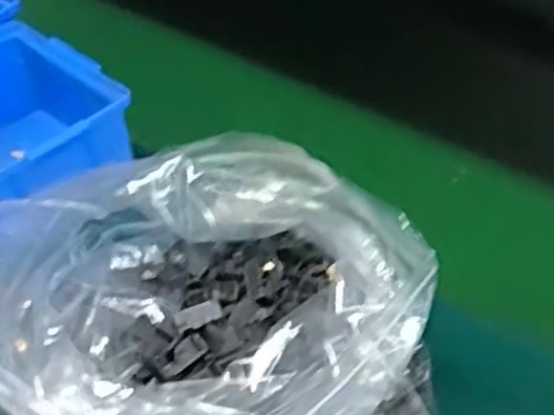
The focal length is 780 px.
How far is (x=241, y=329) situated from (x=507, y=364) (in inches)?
5.60

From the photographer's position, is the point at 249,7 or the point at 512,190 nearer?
the point at 512,190

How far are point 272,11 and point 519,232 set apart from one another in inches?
33.52

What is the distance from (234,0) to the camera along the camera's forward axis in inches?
48.83

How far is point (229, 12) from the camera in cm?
125.2

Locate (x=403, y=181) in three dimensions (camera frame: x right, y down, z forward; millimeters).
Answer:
(85, -17, 523)

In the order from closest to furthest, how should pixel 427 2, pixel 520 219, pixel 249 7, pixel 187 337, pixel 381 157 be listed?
pixel 187 337 < pixel 520 219 < pixel 381 157 < pixel 427 2 < pixel 249 7

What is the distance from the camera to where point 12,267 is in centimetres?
38.6

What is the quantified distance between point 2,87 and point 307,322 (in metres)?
0.298

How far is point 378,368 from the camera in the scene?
0.313 m

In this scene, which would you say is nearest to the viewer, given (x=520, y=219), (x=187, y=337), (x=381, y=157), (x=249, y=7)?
(x=187, y=337)

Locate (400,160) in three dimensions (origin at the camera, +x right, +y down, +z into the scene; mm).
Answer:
(85, -32, 536)

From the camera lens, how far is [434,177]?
52.3 cm

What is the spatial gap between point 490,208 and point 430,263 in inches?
7.97

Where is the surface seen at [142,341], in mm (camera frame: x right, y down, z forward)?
(-62, 62, 364)

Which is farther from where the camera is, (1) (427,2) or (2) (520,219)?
(1) (427,2)

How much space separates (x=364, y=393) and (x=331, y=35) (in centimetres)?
66.9

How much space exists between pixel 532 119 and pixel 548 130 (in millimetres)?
16

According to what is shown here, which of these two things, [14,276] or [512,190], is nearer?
[14,276]

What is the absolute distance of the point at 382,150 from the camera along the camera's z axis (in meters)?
0.545

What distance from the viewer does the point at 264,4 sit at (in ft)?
4.061

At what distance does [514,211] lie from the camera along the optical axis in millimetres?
494

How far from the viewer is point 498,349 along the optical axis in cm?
40.1
